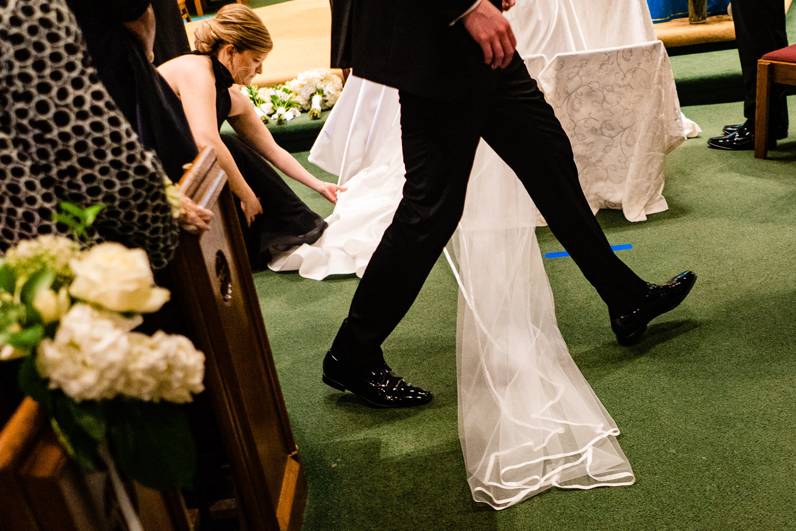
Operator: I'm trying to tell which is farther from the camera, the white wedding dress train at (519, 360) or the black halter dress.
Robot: black halter dress
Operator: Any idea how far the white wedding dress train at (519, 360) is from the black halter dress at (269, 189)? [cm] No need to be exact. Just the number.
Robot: 140
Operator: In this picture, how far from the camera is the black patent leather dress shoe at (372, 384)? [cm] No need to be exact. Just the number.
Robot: 272
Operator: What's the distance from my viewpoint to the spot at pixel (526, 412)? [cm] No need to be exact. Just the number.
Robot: 257
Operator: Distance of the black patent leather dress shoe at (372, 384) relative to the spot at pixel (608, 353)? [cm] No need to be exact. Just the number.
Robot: 69
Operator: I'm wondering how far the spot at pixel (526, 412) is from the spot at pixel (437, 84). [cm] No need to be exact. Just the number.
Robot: 88
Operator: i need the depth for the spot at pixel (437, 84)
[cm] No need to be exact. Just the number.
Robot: 237
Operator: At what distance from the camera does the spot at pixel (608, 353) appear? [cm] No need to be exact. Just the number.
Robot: 285
